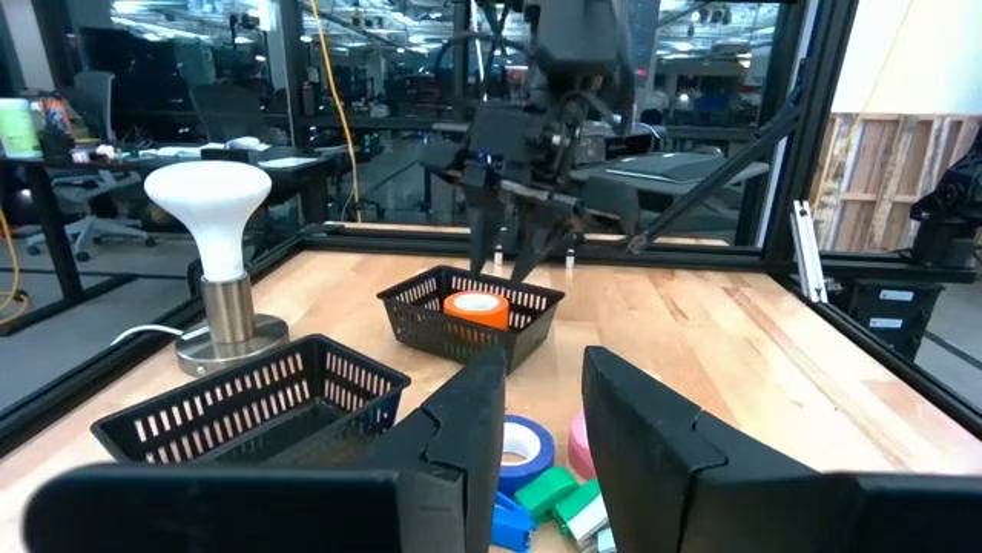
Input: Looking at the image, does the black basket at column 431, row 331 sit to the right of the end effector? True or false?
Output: false
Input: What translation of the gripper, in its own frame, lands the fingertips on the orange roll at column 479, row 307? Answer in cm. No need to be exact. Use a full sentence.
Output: Using the gripper's own axes, the move from the fingertips to the orange roll at column 479, row 307 is 3 cm left, 13 cm down and 35 cm forward.
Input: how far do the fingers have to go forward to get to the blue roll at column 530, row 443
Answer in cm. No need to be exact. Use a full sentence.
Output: Along the gripper's pointing direction, the blue roll at column 530, row 443 lies ahead of the fingertips by 19 cm.
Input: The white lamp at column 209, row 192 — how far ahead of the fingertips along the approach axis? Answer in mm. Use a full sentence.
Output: Looking down the gripper's axis, the fingertips are behind the white lamp at column 209, row 192 by 300 mm.
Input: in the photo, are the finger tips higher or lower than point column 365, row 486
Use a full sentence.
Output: In the photo, the finger tips appear higher than point column 365, row 486.
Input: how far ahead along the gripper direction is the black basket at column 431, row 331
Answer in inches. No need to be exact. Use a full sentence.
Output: Looking down the gripper's axis, the fingertips are behind the black basket at column 431, row 331 by 13 in.
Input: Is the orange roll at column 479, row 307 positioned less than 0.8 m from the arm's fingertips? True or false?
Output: true
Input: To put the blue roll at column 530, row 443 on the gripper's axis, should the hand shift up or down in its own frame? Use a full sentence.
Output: In gripper coordinates, pointing straight at the blue roll at column 530, row 443 requires the gripper to move down.
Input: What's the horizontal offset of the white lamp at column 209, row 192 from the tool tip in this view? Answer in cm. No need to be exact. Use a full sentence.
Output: The TCP must translate sideways to align with the white lamp at column 209, row 192, by 24 cm left.
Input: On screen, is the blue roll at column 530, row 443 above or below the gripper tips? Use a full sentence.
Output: In the photo, the blue roll at column 530, row 443 is below the gripper tips.
